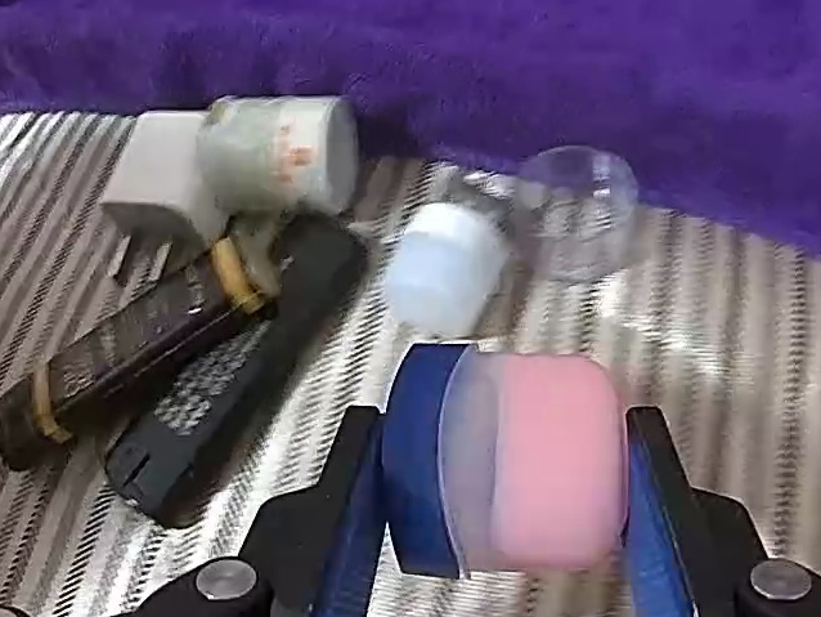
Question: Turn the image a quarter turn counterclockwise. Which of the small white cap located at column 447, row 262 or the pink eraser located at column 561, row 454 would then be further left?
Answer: the small white cap

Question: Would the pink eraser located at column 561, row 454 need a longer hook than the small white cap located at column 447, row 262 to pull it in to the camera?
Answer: no

